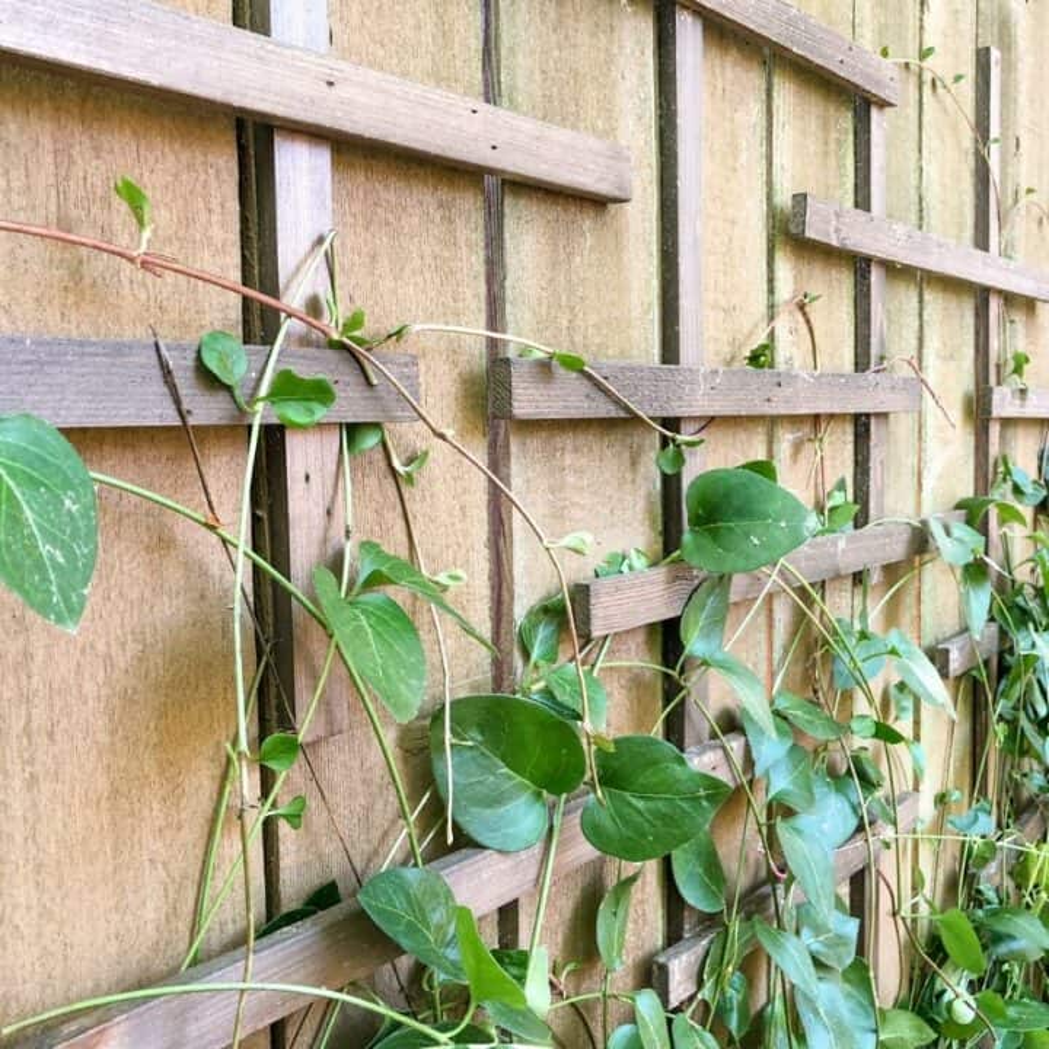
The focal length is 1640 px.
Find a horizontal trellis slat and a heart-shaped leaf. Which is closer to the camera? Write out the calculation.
Horizontal trellis slat: at (689, 392), depth ~ 116.9 cm
Heart-shaped leaf: at (649, 800), depth ~ 101.3 cm
Depths: 101.3 < 116.9
Answer: heart-shaped leaf
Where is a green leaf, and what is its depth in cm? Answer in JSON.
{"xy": [376, 644], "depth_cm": 88.6}
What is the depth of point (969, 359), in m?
1.705
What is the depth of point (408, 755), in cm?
99.9
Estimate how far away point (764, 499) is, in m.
1.092
